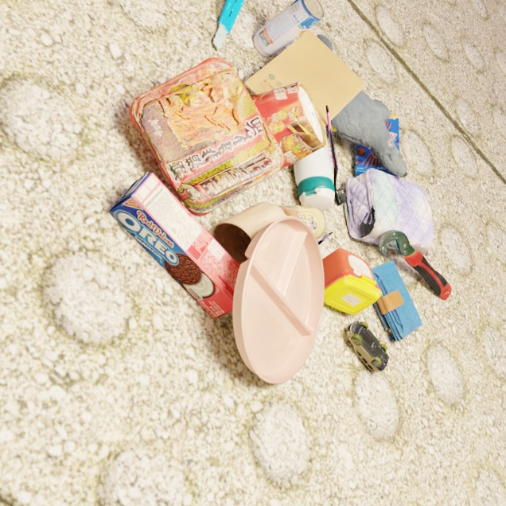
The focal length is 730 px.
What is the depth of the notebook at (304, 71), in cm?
127.2
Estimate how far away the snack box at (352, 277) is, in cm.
117.4
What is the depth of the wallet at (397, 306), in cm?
128.7
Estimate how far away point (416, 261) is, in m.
1.353
